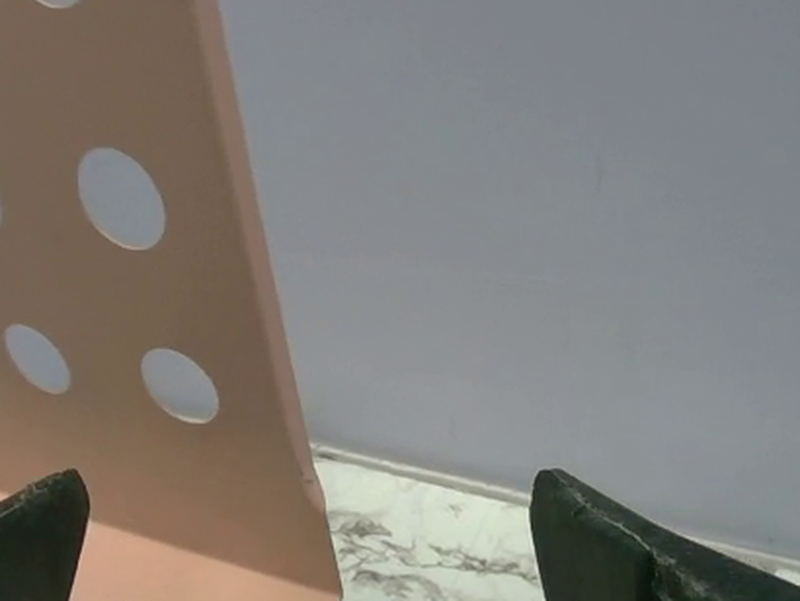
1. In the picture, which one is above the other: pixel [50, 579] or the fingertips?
The fingertips appear above pixel [50, 579] in the picture.
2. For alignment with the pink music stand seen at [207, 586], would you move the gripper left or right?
Confirmed: left.
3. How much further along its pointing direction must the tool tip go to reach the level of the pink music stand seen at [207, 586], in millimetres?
Something like 6 mm.
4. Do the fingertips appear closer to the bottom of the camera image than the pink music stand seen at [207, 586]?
No.
